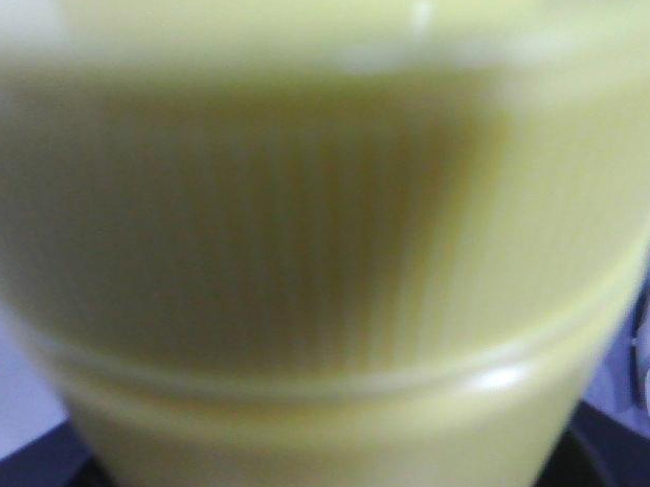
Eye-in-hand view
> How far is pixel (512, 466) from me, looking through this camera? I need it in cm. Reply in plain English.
As far as I can tell, pixel (512, 466) is 6.6 centimeters from the camera.
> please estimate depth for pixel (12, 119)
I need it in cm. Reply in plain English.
From where the picture was taken, pixel (12, 119) is about 13.0 centimeters away.
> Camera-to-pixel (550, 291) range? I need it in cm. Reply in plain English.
Pixel (550, 291) is at a depth of 21.5 centimeters.
